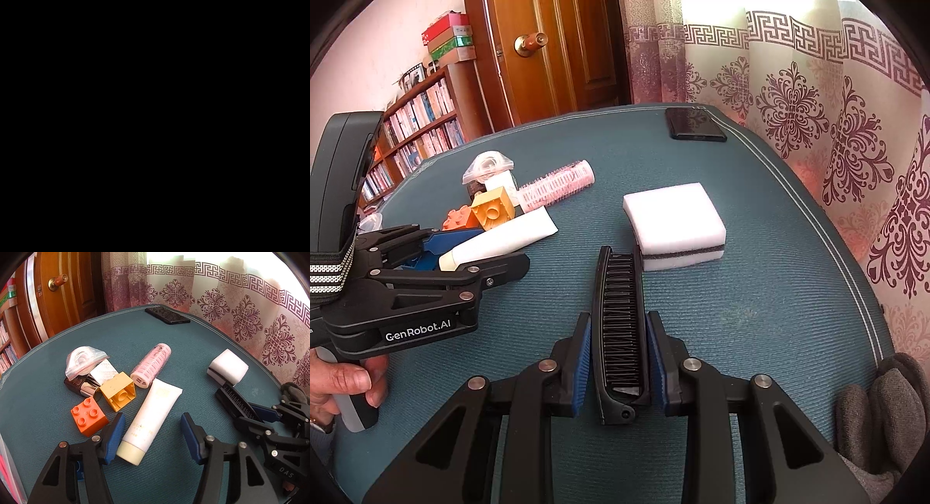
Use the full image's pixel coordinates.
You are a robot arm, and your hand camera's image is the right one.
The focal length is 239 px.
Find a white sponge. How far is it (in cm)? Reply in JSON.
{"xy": [674, 216], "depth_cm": 13.5}
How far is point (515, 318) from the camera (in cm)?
13.7
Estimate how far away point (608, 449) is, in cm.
8.4
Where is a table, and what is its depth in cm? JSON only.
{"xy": [756, 309], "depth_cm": 12.0}
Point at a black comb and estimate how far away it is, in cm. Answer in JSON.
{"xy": [618, 329], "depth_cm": 11.0}
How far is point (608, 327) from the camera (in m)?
0.111
